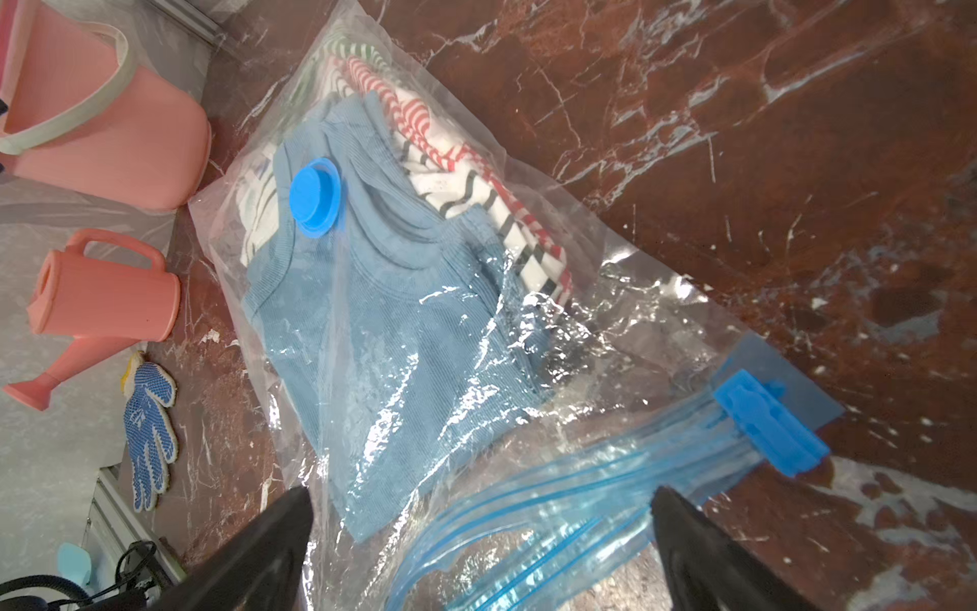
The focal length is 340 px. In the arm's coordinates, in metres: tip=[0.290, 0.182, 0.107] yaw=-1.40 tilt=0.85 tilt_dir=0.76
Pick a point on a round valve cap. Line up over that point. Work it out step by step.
Round valve cap: at (315, 198)
Where the gripper would land: (580, 451)
Error right in the image ~ -0.144 m
Error up in the image ~ 0.142 m
Image right, in the arm's axes = (cos(yaw), sin(yaw)) = (cos(-1.40), sin(-1.40)) = (0.170, -0.985)
Image up, in the arm's axes = (-sin(yaw), cos(yaw)) = (0.985, 0.170)
Move = error right * image right + error up * image up = -0.144 * (0.170, -0.985) + 0.142 * (0.985, 0.170) = (0.115, 0.166) m
New position = tip + move = (0.290, 0.182) + (0.115, 0.166) = (0.405, 0.348) m
Length of the move = sqrt(0.115**2 + 0.166**2) = 0.202 m
Lined up to begin with (within 0.02 m)? 0.202 >= 0.02, so no
